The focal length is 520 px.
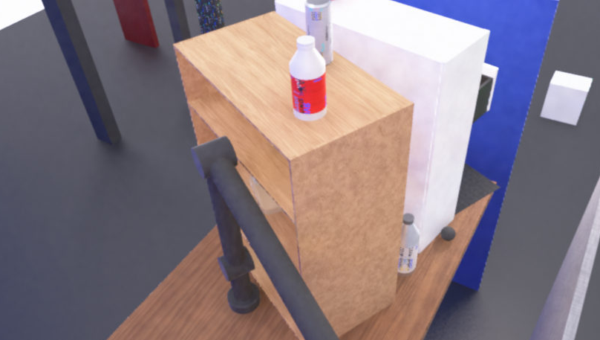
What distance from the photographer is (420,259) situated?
4.844 ft

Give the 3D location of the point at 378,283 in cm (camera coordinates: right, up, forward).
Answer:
(19.2, -27.7, 126.9)

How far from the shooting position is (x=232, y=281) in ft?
4.332

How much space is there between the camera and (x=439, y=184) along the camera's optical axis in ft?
4.485

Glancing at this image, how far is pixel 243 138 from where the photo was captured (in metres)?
1.173

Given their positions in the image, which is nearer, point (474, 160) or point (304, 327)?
point (304, 327)

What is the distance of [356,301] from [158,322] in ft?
1.747

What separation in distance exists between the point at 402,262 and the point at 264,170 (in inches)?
20.89

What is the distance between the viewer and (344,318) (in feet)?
4.179

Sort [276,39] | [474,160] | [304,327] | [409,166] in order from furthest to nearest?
1. [474,160]
2. [409,166]
3. [276,39]
4. [304,327]

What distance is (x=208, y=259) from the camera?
1.527m

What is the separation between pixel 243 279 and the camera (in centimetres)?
131.3

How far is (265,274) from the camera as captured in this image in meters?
1.463

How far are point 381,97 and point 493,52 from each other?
87.8 centimetres

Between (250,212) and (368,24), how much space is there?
56.3 centimetres

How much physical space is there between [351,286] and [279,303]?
0.881 feet

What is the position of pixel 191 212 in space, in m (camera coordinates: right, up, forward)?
(-0.613, -0.238, 2.921)

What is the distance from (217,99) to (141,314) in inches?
24.24

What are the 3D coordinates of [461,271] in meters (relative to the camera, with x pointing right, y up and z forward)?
(0.748, -0.468, 2.389)

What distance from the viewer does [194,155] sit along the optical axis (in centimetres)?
102.9

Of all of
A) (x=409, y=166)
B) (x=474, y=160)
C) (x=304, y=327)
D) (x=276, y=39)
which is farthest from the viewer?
(x=474, y=160)

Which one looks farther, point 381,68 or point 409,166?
point 409,166

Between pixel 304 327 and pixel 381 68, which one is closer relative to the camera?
pixel 304 327
